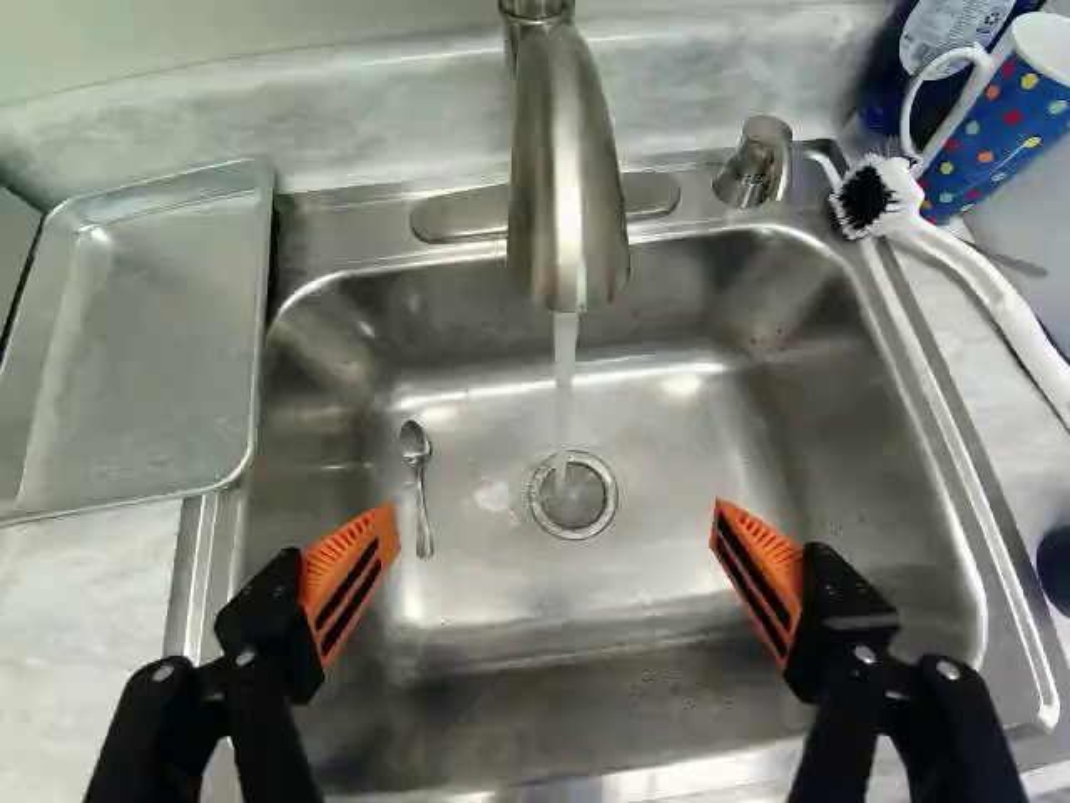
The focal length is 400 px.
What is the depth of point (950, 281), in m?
0.356
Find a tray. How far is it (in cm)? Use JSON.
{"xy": [131, 358], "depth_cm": 34.1}
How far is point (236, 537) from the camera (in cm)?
30.0
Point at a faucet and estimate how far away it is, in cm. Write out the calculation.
Pixel: (565, 250)
Endpoints: (512, 157), (615, 153)
Span in the image = √((615 - 512)² + (157 - 153)²) = 103 px
True span ≈ 3.9 cm
Depth = focal length × true span / span in the image = 400 × 3.9 / 103 = 15.1 cm
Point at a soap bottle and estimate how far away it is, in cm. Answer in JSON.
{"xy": [923, 29], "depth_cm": 30.4}
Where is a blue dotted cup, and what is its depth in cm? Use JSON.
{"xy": [993, 132], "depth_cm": 28.9}
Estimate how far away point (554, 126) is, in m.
0.144
